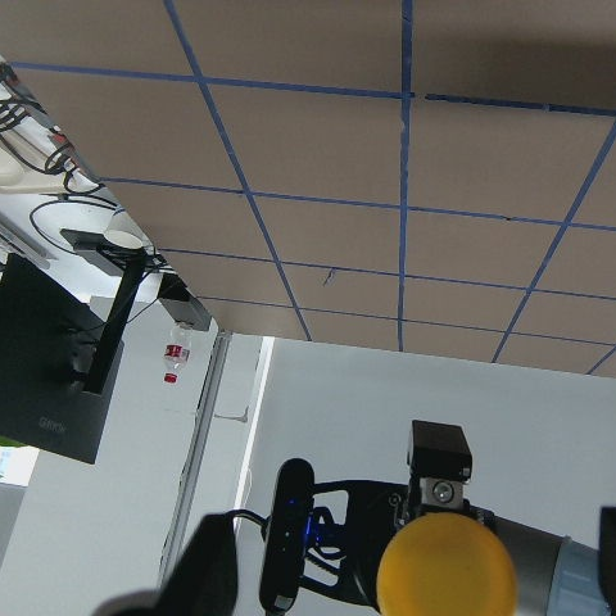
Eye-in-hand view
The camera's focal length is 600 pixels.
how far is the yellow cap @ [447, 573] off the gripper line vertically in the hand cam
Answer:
down 2.6 in
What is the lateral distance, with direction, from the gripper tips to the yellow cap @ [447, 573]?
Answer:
right 0.8 in
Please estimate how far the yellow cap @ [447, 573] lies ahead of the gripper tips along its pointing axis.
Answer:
~3.5 in
